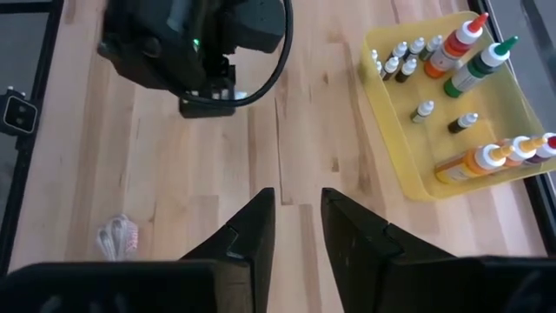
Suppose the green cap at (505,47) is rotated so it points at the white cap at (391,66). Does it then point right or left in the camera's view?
left

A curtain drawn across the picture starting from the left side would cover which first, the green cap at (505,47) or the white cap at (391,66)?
the white cap

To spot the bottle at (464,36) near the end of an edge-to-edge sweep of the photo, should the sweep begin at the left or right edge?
left

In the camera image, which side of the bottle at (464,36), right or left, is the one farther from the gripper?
right

